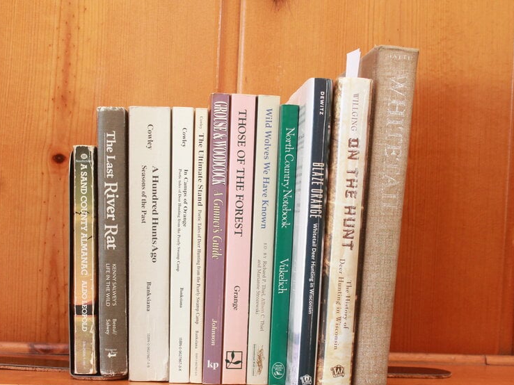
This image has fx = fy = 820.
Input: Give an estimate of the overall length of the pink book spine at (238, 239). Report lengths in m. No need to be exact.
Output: The actual length of the pink book spine at (238, 239) is close to 0.23 metres.
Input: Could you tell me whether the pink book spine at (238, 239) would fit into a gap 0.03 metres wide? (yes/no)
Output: yes
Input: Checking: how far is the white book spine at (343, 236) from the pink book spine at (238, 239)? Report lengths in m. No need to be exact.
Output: The vector from the white book spine at (343, 236) to the pink book spine at (238, 239) has a length of 0.09 metres.
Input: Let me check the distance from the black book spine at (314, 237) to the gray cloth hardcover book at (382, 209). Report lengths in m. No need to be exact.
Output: Taking depth into account, the black book spine at (314, 237) and the gray cloth hardcover book at (382, 209) are 0.06 metres apart.
